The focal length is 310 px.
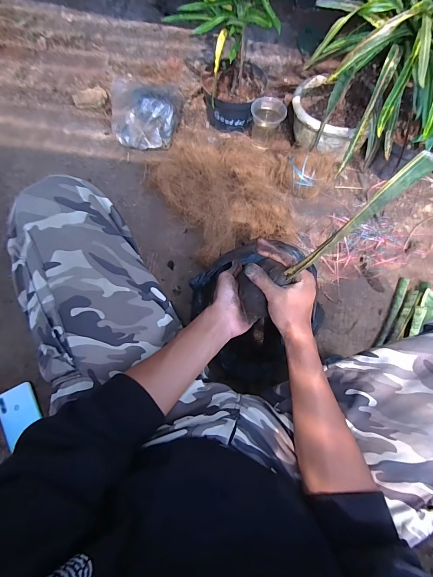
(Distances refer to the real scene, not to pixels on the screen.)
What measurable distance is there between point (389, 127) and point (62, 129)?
85.6 cm

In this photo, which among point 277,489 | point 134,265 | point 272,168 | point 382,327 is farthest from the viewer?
point 272,168

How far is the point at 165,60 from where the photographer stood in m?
0.964

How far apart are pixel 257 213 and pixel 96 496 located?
0.636 meters

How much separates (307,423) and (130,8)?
1.350 m

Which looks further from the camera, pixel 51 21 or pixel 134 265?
pixel 51 21

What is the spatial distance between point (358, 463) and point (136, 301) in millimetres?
326

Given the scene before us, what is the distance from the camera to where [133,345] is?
418mm

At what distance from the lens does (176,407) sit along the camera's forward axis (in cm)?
40.7

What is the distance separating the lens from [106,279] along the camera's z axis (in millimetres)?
405

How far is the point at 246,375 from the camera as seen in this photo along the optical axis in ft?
2.128

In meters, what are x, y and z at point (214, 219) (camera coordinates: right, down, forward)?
(-0.005, -0.161, 0.731)

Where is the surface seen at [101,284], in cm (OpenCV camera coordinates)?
(-14.8, -0.5, 40.1)

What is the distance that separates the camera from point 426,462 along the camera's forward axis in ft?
1.124

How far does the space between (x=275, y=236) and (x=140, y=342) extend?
44.4cm

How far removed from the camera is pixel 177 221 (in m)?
0.807

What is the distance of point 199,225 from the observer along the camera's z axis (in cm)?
76.4

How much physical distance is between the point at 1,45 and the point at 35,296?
108.8cm

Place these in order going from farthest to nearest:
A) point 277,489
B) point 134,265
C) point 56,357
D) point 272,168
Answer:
point 272,168
point 134,265
point 56,357
point 277,489

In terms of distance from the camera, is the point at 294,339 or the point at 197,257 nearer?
the point at 294,339

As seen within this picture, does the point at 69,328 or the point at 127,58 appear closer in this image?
the point at 69,328

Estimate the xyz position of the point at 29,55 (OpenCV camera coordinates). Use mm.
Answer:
(-581, -723, 972)

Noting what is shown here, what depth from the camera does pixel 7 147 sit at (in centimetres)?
87.4
